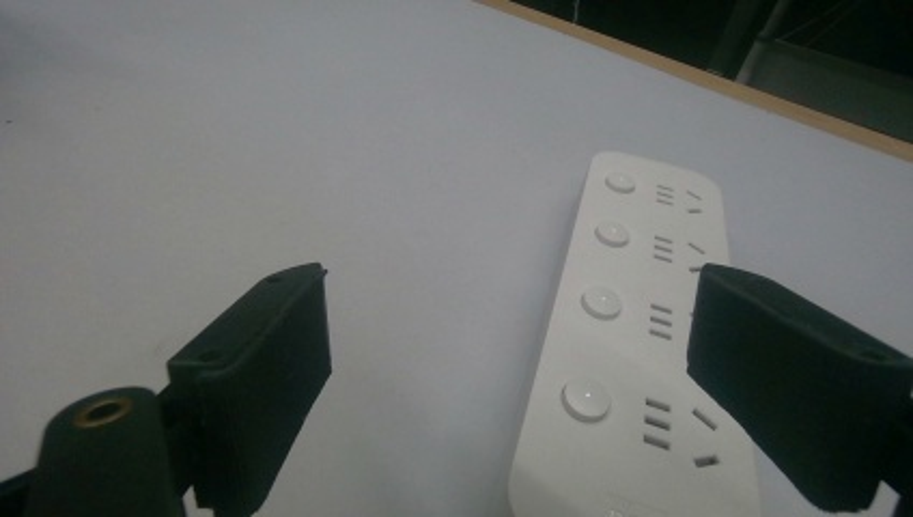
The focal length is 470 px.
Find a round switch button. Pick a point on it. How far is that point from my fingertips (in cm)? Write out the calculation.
Where the fingertips would meet: at (492, 294), depth ≈ 11.2 cm
Round switch button: at (584, 395), depth ≈ 13.6 cm
Forward = object depth - fingertip depth = 13.6 - 11.2 = 2.4 cm
Right of the fingertips ≈ 2.9 cm
Down from the fingertips ≈ 3.1 cm
Distance = √(forward² + right² + down²) = √(2.4² + 2.9² + 3.1²) = 4.9 cm
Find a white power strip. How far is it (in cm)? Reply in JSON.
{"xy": [636, 451], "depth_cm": 12.6}
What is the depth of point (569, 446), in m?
0.126
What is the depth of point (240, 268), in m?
0.205
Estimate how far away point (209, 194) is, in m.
0.238
